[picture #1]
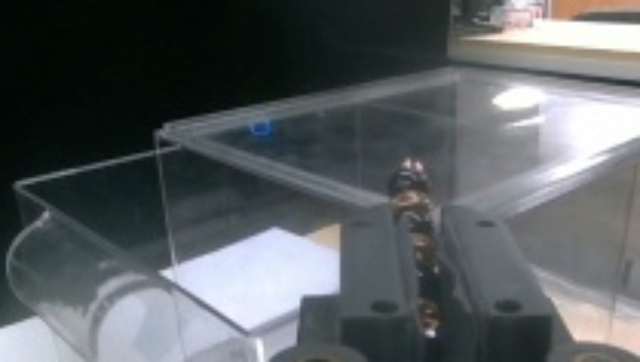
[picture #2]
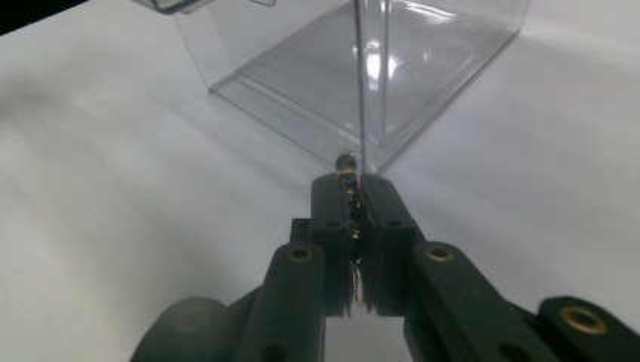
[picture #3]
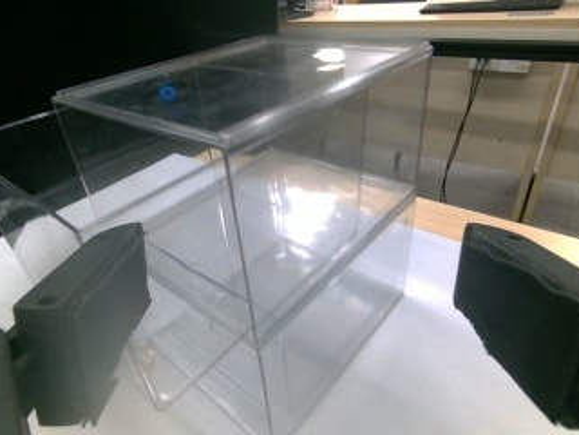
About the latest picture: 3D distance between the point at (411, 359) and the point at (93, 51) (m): 1.400
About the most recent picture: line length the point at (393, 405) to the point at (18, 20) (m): 1.376
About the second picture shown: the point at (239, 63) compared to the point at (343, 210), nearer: point at (343, 210)
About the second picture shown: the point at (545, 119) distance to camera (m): 0.188
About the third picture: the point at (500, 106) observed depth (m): 1.312
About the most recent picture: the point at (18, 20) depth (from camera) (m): 1.089
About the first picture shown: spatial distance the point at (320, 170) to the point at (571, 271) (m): 0.088
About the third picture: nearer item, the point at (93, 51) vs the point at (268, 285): point at (268, 285)
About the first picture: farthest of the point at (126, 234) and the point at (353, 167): point at (126, 234)
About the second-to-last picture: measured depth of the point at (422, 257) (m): 0.067
